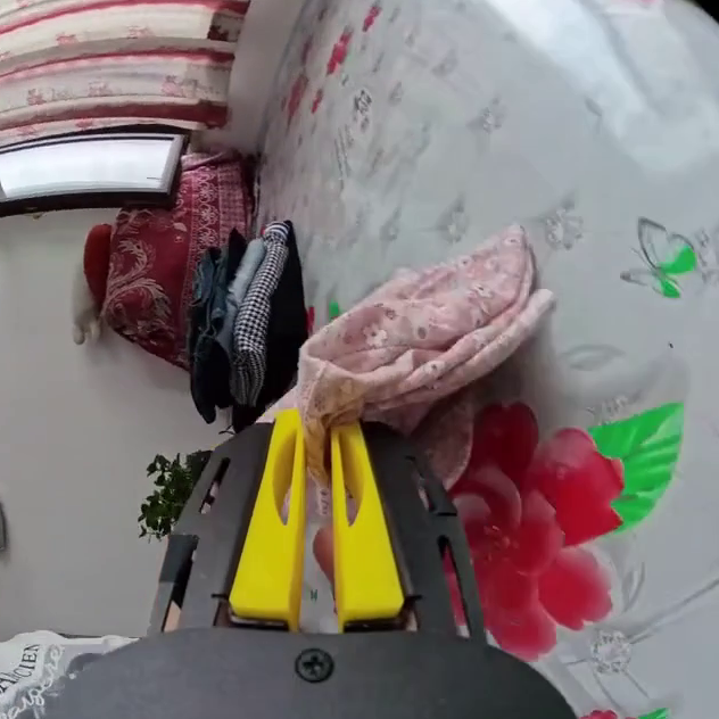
The camera sees the spot at column 67, row 254 at a depth of 122.6 cm.
From the viewpoint of this photo, the spot at column 419, row 660 is 3.8 cm away.
The distance between the lens and the spot at column 256, row 361 is 60.3 cm.
From the spot at column 462, row 193 to the spot at column 87, row 249 it is 156.8 cm.
The spot at column 87, row 249 has a depth from the camera of 108.1 cm.
Relative to the camera, the spot at column 462, row 193 sits at a depth of 29.3 cm.
